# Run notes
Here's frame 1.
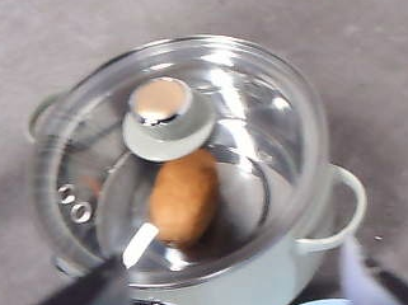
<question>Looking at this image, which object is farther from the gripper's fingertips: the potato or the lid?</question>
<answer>potato</answer>
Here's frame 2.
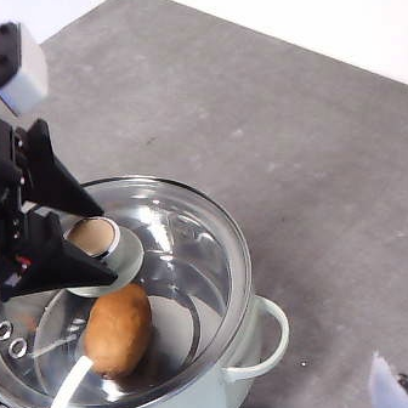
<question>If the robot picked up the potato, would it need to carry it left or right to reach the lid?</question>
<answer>right</answer>
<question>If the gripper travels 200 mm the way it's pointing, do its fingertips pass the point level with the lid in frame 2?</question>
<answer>no</answer>
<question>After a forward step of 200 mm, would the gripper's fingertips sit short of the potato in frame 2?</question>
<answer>yes</answer>
